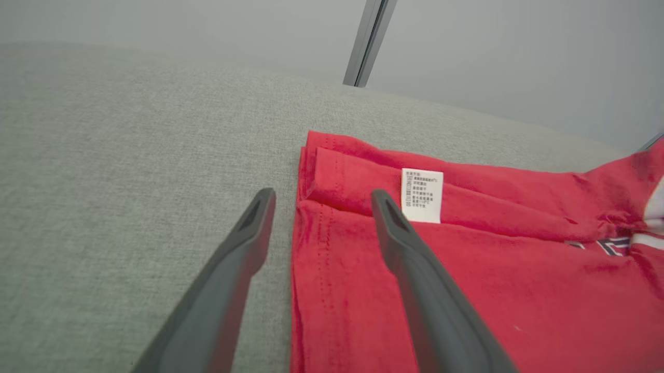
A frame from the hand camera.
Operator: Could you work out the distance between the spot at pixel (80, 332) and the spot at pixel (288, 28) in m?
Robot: 0.587
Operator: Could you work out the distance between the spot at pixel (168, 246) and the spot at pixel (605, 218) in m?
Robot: 0.324
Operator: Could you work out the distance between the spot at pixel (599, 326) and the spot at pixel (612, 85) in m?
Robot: 0.886
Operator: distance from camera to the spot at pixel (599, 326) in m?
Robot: 0.132
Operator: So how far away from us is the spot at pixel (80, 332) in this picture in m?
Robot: 0.091
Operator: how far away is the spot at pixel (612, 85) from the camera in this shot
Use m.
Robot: 0.661
